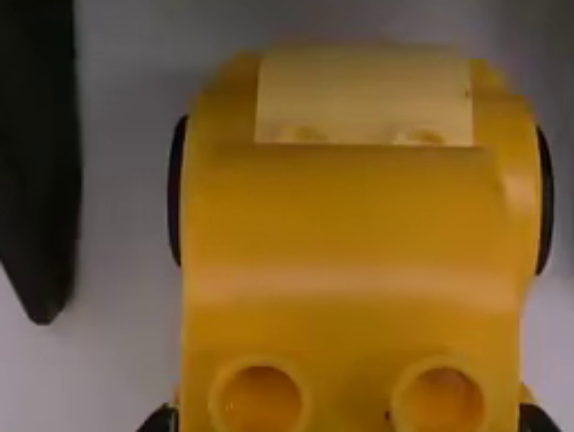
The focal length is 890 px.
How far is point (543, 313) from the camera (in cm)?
16.1
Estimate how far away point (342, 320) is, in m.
0.084
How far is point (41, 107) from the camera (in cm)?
14.7
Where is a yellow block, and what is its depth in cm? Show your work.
Pixel: (360, 268)
Edge pixels: (183, 361), (517, 363)
Size in pixels = √((517 − 183)² + (363 − 361)²) = 334 px
Physical size ≈ 3.2 cm
Depth = focal length × physical size / size in pixels = 890 × 3.2 / 334 = 8.5 cm
